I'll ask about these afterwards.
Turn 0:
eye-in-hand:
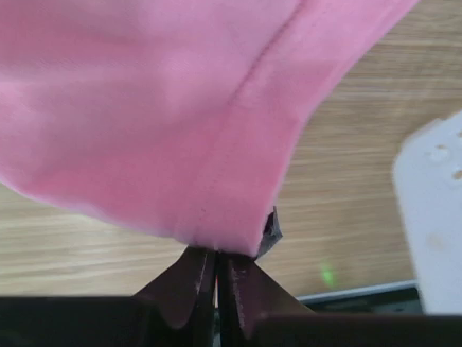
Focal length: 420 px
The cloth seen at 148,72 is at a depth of 12.5 centimetres.
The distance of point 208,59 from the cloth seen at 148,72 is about 1.8 centimetres.
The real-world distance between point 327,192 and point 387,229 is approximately 6.5 centimetres.
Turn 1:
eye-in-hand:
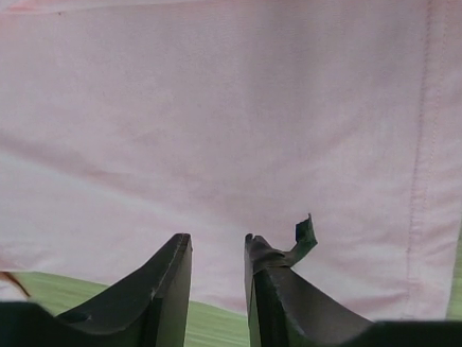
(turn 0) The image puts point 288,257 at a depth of 23.7 centimetres.
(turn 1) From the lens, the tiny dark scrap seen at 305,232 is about 24.3 centimetres away.
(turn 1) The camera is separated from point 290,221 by 24.4 centimetres.
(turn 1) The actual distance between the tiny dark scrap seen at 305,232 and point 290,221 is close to 1.1 centimetres.
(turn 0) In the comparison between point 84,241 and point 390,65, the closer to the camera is point 390,65.
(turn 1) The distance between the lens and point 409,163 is 19.8 centimetres.
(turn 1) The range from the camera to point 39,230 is 34.4 centimetres.
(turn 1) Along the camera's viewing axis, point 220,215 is 26.1 centimetres out.
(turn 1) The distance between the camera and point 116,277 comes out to 34.7 centimetres.
